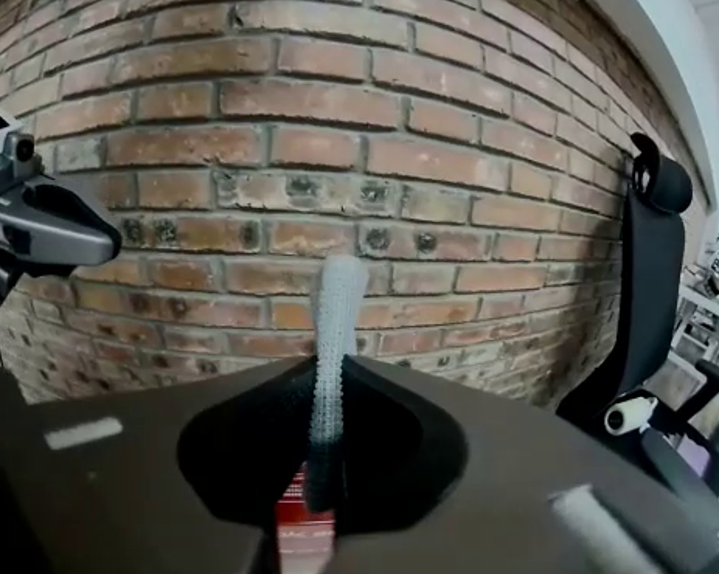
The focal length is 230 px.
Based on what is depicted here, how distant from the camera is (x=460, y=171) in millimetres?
309

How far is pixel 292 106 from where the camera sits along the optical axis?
22.5 cm

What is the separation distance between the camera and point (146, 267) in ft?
0.87

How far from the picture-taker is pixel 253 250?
293 millimetres

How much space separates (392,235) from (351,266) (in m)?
0.23

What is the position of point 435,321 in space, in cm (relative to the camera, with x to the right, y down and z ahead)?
(13.4, 6.3, 41.5)

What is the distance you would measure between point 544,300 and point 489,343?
164 millimetres

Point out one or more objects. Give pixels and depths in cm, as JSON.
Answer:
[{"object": "cloth", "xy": [329, 352], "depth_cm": 9.7}]

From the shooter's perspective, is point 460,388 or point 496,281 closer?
point 460,388

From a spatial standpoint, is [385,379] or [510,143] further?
[510,143]

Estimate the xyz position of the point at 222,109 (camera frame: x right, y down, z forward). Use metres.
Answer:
(-0.166, -0.214, 0.205)

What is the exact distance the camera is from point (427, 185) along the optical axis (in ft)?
1.01

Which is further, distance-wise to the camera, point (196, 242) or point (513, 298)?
point (513, 298)

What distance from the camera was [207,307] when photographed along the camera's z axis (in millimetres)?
314

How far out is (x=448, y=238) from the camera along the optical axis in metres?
0.35

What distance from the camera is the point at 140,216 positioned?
0.766ft

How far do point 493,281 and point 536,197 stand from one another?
17.4cm
